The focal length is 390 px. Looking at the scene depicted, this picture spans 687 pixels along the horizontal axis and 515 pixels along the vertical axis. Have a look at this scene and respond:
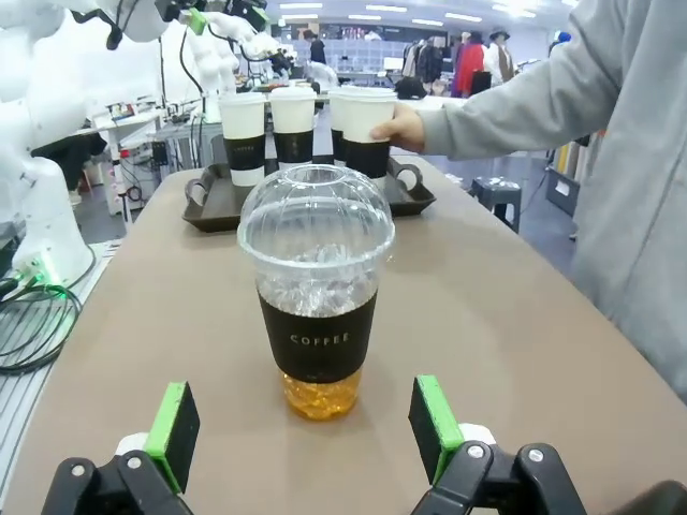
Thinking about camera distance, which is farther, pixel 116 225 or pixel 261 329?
pixel 116 225

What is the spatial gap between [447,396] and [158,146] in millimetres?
2284

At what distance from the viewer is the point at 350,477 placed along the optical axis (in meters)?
0.234

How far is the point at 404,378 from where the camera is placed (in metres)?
0.314

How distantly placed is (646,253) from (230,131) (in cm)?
64.3

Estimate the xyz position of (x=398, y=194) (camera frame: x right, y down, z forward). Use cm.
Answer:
(9.6, -12.6, 67.1)

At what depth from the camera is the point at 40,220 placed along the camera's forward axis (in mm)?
582

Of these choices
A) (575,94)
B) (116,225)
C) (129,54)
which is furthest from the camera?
(116,225)

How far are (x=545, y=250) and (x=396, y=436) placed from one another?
2467 mm

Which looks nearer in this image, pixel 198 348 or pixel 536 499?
pixel 536 499

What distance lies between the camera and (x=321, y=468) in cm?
24.0

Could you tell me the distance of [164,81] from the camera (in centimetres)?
210.5

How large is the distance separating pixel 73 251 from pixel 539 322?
81.3 cm

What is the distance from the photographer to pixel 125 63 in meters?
1.795

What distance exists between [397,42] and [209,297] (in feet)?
20.789

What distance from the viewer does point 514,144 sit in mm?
501

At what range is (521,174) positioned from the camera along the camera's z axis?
12.315ft

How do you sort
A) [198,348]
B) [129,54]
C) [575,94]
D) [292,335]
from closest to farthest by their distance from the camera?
[292,335], [198,348], [575,94], [129,54]

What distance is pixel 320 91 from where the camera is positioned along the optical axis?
6.954 feet

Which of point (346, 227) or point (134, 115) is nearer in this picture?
point (346, 227)

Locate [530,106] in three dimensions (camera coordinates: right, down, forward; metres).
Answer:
(0.255, -0.219, 0.460)

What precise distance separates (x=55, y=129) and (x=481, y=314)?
762mm

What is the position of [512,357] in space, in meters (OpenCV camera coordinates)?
(0.155, 0.084, 0.328)
